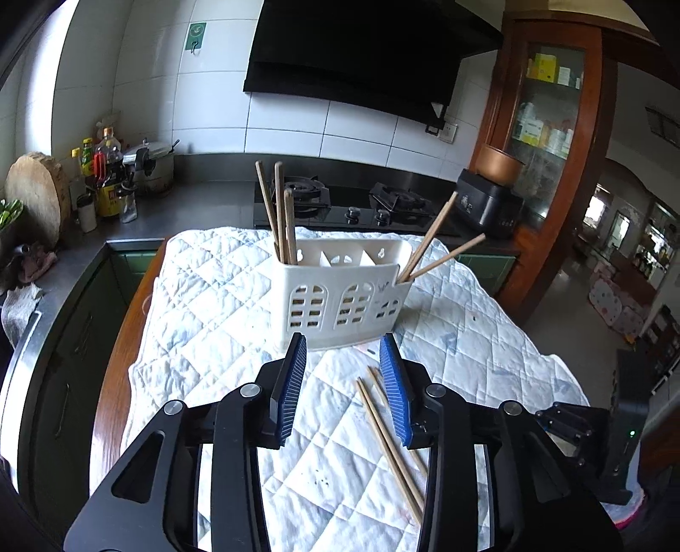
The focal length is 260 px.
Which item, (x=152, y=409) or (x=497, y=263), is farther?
(x=497, y=263)

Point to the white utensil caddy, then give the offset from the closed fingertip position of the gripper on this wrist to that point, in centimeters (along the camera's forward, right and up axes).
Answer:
(342, 293), offset (18.3, 0.0, 1.2)

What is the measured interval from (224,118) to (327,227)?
2.171 ft

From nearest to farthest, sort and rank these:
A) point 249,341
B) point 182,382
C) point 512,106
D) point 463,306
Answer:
point 182,382
point 249,341
point 463,306
point 512,106

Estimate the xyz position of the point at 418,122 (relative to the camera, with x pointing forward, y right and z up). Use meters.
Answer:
(1.075, 0.365, 0.731)

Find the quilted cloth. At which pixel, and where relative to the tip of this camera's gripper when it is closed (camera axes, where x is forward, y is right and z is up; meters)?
[204, 297], offset (0.267, -0.233, -0.005)

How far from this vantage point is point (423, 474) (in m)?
0.23

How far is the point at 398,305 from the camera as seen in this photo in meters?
0.38

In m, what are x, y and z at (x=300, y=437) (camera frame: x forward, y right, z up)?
(0.250, -0.048, -0.183)

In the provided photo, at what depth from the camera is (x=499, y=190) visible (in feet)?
2.91

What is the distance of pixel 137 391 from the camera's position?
0.747 feet

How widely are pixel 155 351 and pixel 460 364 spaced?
467 millimetres

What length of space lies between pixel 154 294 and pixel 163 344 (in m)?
0.12

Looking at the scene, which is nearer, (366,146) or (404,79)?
(404,79)

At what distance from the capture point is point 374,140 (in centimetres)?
108.4

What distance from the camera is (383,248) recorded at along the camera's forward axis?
1.237 ft

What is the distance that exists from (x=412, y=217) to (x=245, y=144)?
746mm

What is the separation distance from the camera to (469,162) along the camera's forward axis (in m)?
1.27

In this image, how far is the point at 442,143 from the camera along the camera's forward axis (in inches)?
46.05
